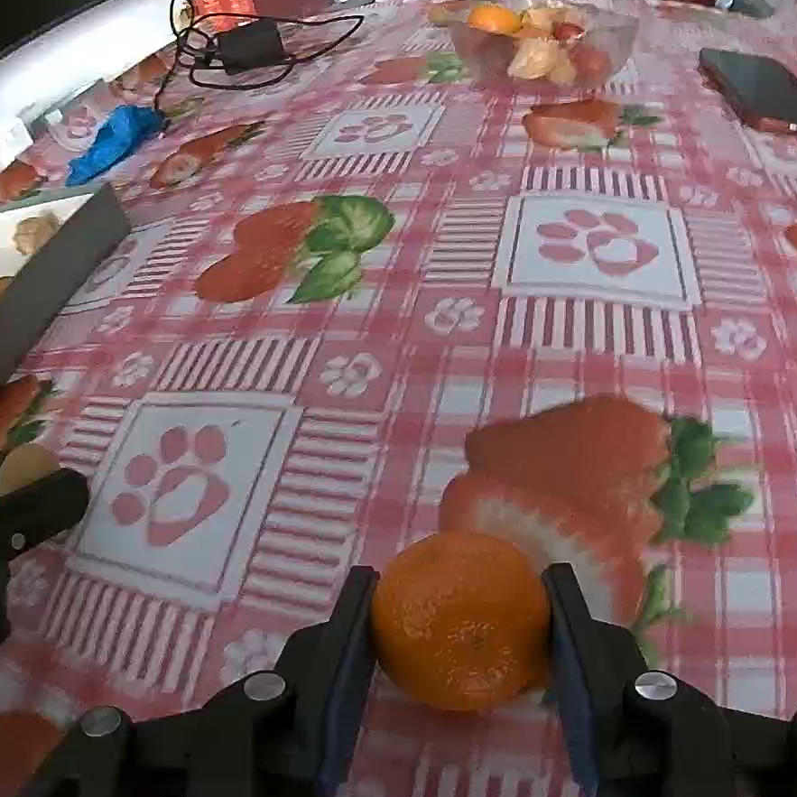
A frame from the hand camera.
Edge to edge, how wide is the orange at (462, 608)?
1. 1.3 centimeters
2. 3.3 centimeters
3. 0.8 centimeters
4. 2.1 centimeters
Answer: 2. 3.3 centimeters
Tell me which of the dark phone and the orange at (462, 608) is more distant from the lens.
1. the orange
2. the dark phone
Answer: 2. the dark phone
